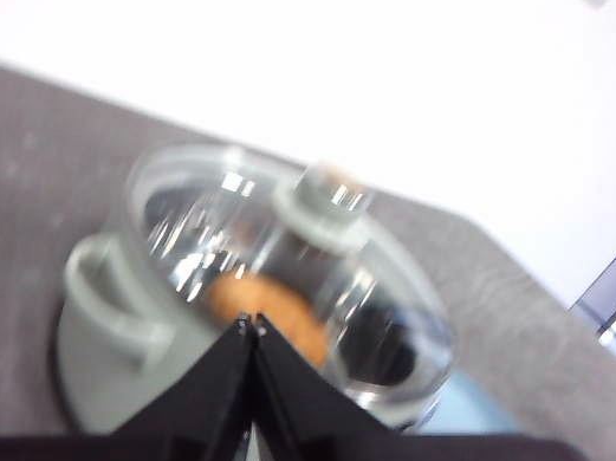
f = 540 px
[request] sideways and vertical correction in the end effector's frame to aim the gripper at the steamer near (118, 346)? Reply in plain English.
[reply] It's 7.0 cm left and 8.9 cm down in the gripper's frame.
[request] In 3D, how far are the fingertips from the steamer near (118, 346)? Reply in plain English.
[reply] It measures 17.1 cm.
